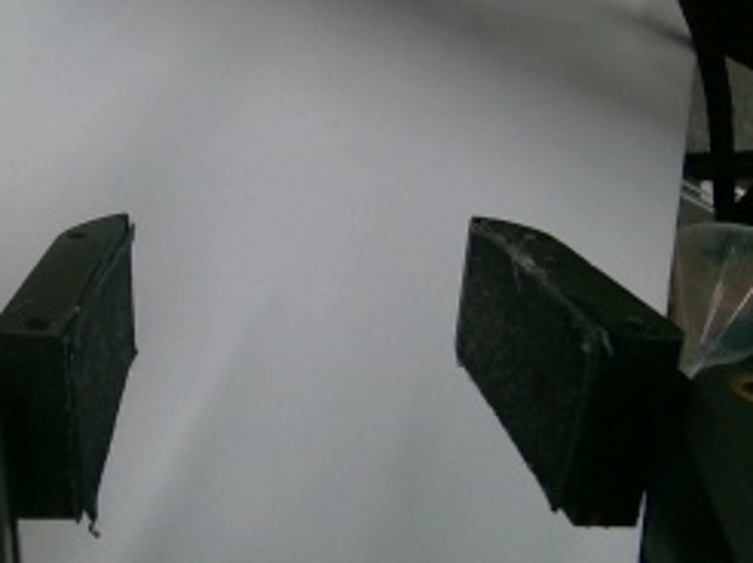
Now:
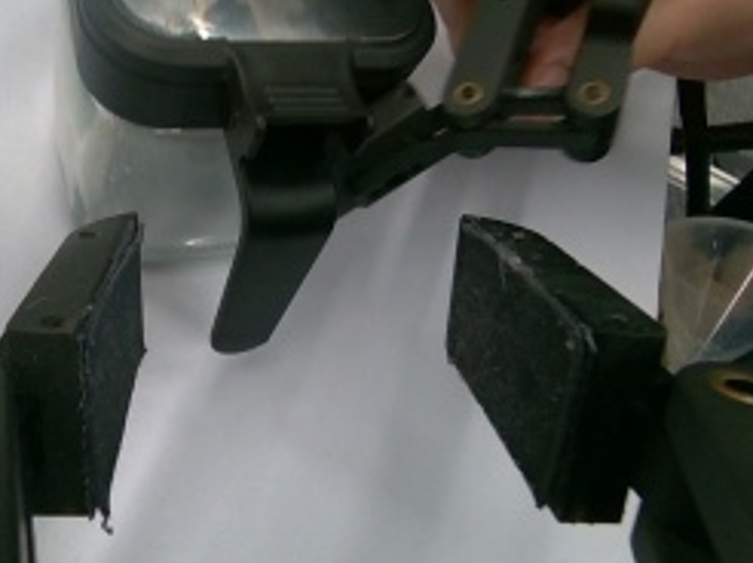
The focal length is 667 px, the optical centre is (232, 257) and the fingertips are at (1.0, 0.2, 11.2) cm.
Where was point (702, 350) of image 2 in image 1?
[710, 351]
